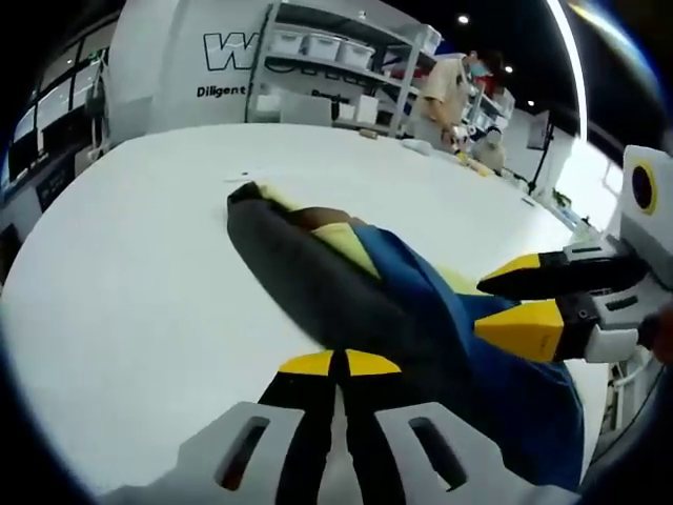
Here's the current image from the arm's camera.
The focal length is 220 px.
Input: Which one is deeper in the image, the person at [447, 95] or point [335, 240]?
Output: person at [447, 95]
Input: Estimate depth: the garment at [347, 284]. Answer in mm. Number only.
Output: 143
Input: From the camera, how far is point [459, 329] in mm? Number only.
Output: 122
